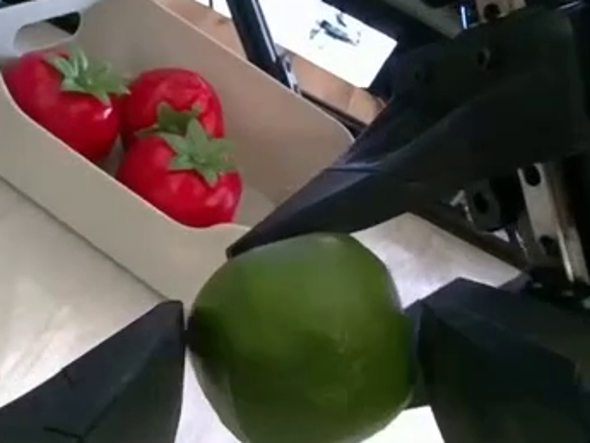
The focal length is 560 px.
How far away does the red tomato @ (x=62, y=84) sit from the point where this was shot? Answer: 30.1 cm
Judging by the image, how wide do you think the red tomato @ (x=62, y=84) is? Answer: 6.3 cm
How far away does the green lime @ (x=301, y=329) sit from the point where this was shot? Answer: 9.2 cm
